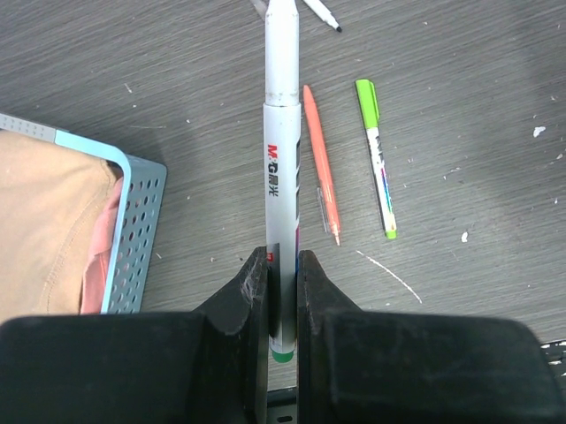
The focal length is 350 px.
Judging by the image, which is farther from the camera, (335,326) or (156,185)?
(156,185)

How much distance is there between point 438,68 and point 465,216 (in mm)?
131

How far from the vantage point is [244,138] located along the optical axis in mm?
323

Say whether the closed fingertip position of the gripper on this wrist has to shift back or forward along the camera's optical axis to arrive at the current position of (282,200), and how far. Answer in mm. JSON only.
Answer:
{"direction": "back", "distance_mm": 44}

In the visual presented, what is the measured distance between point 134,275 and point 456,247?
298mm

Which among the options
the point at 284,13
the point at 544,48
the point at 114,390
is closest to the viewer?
the point at 114,390

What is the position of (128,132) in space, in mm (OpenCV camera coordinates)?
(-151, -79, 337)

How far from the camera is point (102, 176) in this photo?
27.5 centimetres

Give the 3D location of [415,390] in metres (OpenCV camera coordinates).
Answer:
(0.012, 0.016, 0.031)

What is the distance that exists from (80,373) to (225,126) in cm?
30.9

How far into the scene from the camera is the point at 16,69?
13.48 inches

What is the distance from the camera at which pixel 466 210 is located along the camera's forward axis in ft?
1.005

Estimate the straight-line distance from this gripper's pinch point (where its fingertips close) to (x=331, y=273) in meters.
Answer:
0.193

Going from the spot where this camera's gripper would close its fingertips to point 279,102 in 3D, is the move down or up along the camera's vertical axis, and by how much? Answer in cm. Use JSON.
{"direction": "up", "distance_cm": 4.7}

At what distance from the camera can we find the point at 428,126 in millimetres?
300

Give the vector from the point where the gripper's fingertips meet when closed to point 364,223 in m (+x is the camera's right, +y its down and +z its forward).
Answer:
(0.077, -0.008, 0.171)

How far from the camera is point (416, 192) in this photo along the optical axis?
31.0cm

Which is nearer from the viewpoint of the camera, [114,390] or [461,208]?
[114,390]

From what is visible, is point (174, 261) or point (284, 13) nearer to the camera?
point (284, 13)

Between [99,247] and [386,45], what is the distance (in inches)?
11.19

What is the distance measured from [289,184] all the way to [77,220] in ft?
0.810

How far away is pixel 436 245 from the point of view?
1.032 ft

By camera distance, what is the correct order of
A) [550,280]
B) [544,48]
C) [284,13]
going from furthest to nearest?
[550,280] > [544,48] > [284,13]

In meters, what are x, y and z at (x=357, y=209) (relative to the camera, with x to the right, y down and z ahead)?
(0.068, -0.003, 0.319)

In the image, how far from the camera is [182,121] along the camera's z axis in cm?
32.8

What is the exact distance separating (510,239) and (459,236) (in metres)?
0.044

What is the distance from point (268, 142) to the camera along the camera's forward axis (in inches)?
3.93
